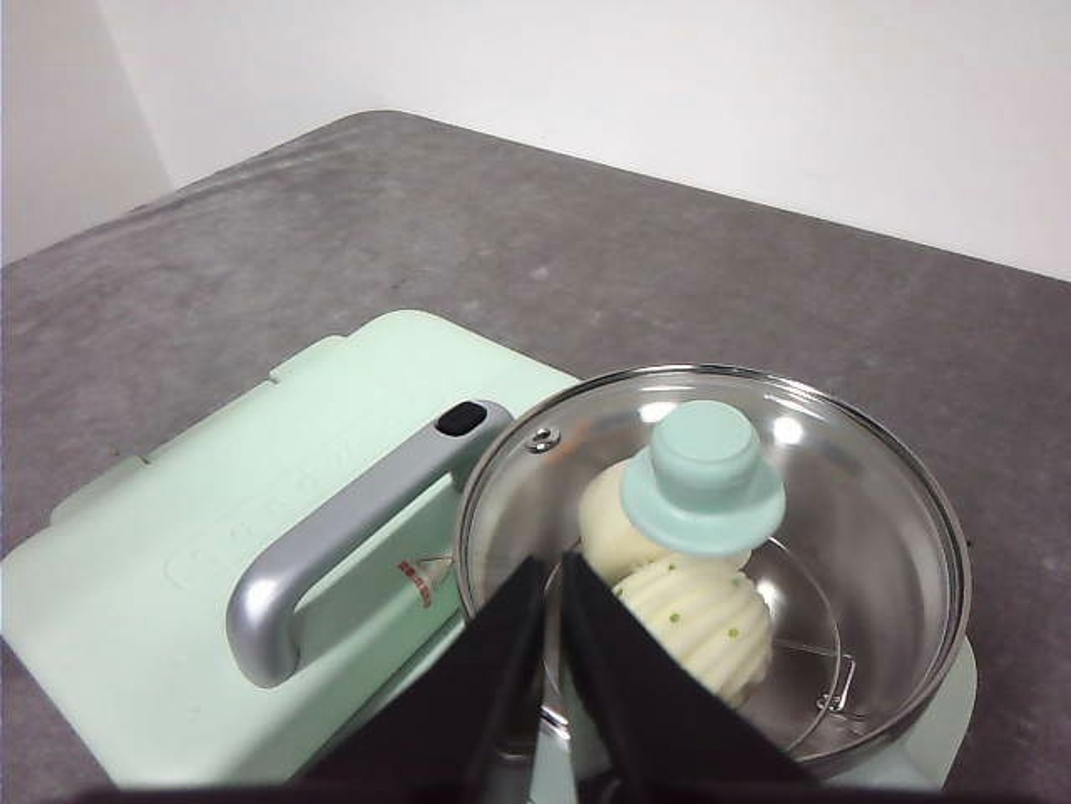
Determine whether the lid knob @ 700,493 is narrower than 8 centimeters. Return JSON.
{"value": true}
